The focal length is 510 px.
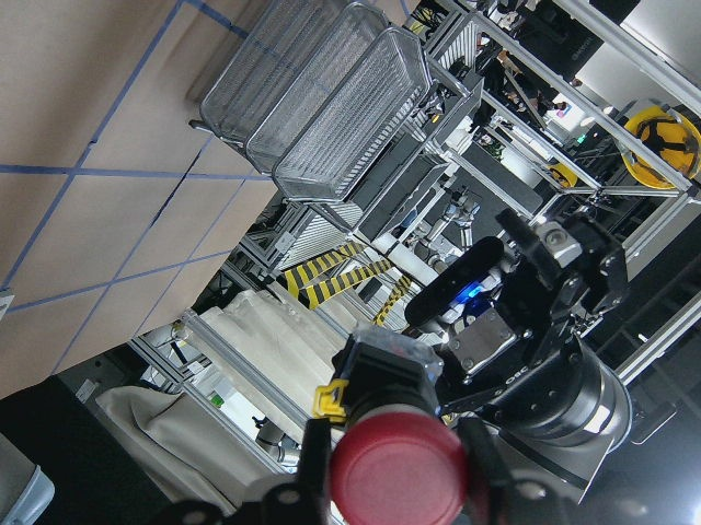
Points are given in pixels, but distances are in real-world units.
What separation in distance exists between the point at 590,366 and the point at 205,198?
0.809 m

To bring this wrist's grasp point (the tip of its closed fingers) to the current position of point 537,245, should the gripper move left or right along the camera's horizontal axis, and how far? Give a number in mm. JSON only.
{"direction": "right", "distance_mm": 59}

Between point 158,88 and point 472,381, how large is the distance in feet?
1.781

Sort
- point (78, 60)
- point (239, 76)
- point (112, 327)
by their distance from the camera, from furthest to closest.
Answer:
1. point (112, 327)
2. point (239, 76)
3. point (78, 60)

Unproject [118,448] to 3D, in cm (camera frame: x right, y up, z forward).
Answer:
(-67.9, -53.5, 146.9)

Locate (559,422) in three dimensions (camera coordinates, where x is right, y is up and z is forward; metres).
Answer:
(0.115, -0.088, 0.283)

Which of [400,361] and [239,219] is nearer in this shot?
[400,361]

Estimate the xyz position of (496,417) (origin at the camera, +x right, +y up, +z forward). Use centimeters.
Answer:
(7.9, -8.4, 27.9)

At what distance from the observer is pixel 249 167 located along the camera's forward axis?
1.035 metres

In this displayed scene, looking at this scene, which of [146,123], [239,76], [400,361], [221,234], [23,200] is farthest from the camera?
[221,234]

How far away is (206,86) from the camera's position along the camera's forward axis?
697 millimetres

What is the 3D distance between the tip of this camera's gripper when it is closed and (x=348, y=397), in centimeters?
2.6

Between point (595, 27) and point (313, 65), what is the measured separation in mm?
711

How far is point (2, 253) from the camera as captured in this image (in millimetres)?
597

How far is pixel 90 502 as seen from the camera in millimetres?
1394

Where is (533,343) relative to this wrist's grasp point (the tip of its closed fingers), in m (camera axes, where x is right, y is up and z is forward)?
(0.073, 0.020, 0.080)

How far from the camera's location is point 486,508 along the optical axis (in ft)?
0.397

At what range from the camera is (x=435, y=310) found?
33.8 cm

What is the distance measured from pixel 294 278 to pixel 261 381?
67.7 cm

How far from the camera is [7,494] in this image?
0.518m

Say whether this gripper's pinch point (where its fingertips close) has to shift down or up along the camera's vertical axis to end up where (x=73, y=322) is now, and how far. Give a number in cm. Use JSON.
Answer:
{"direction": "down", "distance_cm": 4.3}

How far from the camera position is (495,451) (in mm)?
133

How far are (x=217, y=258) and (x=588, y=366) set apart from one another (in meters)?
1.121

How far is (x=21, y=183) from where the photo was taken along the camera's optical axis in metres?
0.541

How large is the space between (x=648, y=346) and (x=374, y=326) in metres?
1.240

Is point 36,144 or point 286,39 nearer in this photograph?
point 36,144

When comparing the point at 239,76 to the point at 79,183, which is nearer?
the point at 79,183
